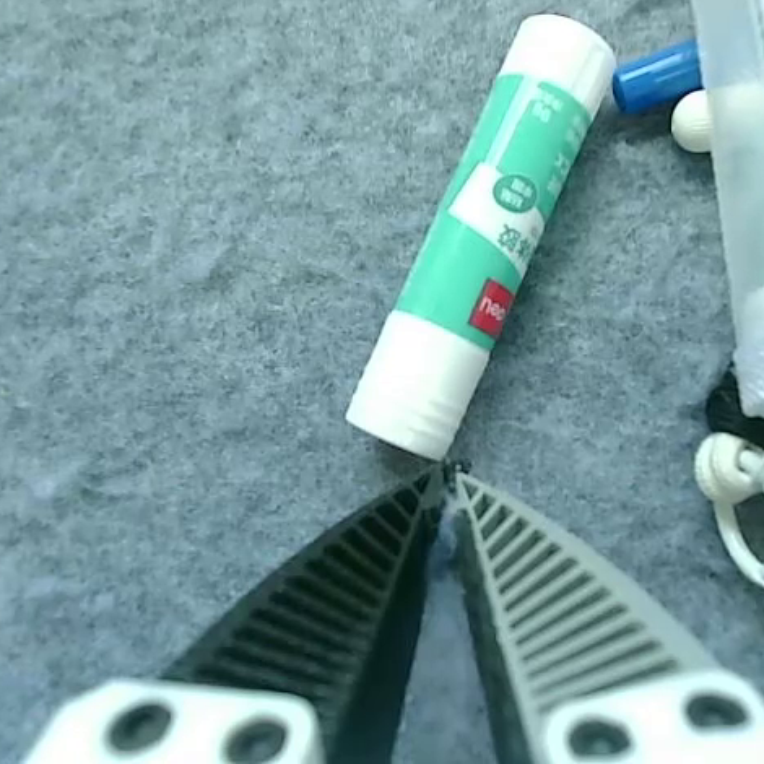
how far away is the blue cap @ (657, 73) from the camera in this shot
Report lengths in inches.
5.4 inches
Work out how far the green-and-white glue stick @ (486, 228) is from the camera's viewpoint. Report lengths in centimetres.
12.5 centimetres
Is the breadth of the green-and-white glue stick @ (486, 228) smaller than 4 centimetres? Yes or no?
yes
